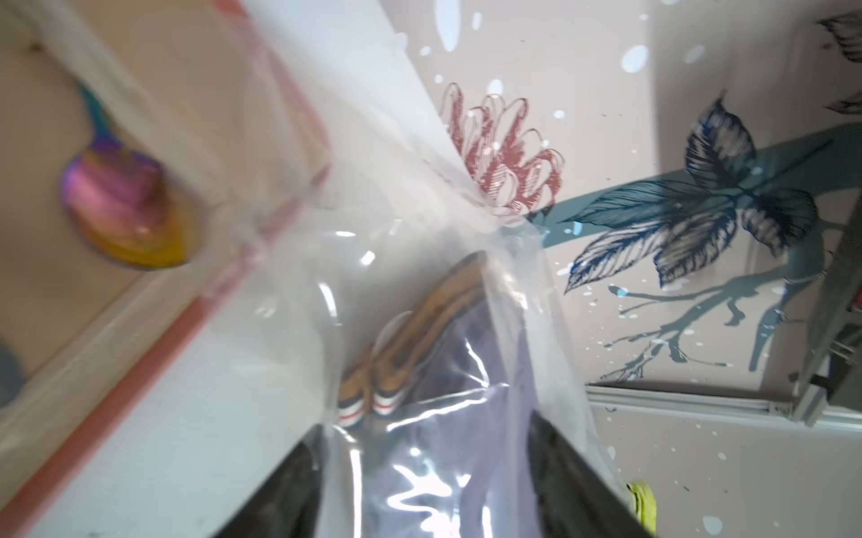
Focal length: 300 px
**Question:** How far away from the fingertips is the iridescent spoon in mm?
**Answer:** 138 mm

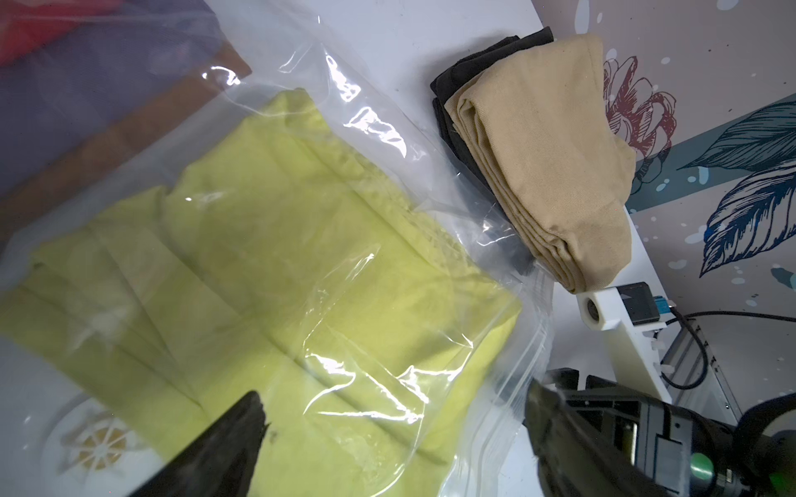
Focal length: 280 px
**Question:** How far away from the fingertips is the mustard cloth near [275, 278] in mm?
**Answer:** 113 mm

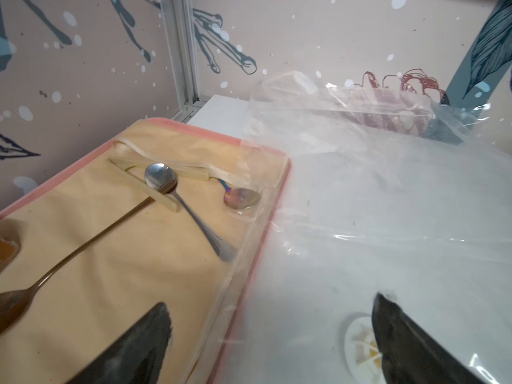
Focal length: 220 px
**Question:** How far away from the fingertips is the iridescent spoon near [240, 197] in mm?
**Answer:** 192 mm

